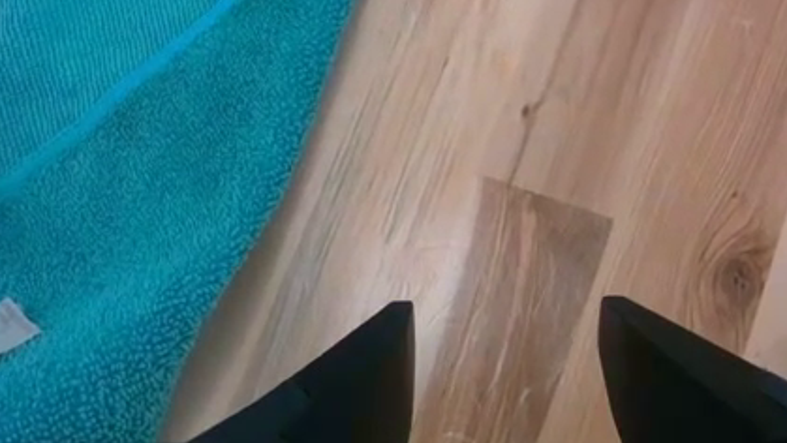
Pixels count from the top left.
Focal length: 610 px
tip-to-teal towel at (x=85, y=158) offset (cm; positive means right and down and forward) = (-12.9, -0.7, 9.6)
